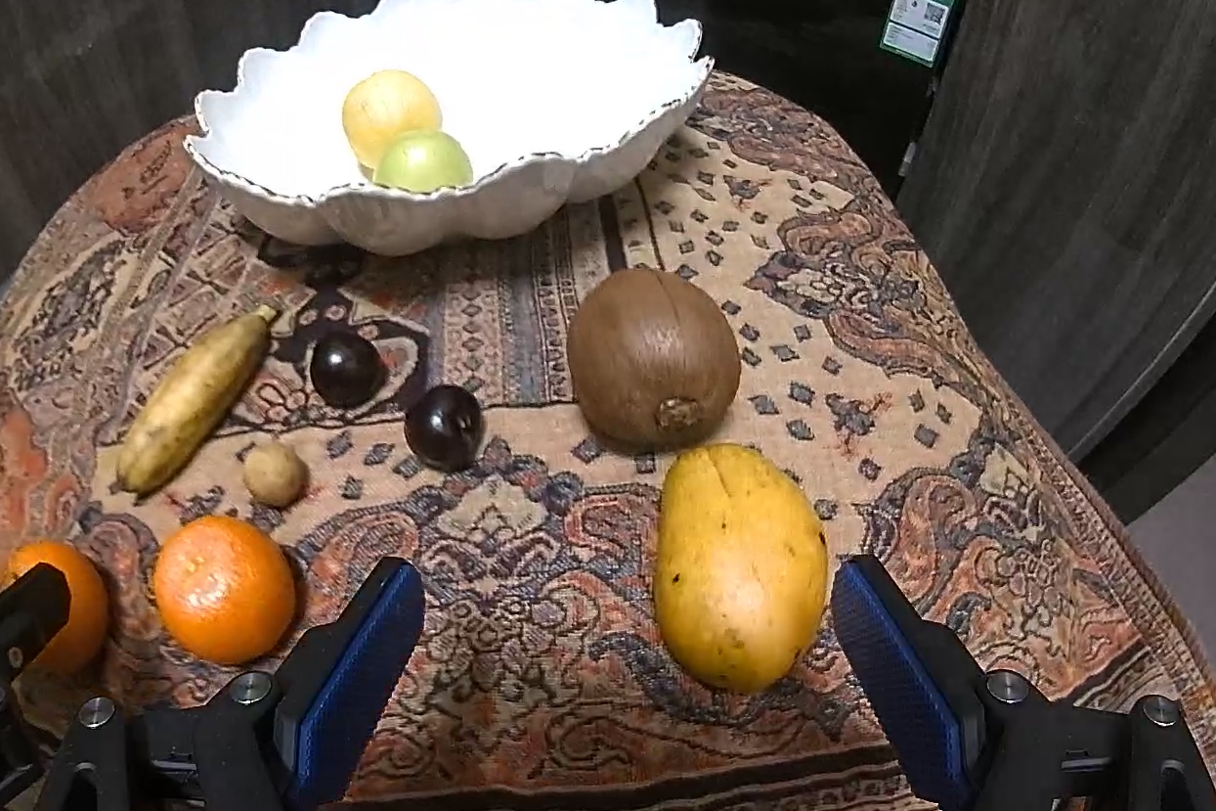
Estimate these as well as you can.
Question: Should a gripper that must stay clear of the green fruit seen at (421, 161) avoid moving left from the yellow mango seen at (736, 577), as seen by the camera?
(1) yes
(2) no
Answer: (1) yes

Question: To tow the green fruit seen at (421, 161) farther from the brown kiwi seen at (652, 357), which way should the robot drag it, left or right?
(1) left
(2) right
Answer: (1) left

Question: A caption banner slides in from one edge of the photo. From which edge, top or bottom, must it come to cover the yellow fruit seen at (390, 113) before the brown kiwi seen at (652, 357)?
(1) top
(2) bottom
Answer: (1) top

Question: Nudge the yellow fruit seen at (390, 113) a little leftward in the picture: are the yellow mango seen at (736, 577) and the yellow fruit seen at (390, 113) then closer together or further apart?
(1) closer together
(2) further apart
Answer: (2) further apart

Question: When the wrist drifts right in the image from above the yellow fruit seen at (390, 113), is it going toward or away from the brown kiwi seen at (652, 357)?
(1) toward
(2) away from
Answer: (1) toward

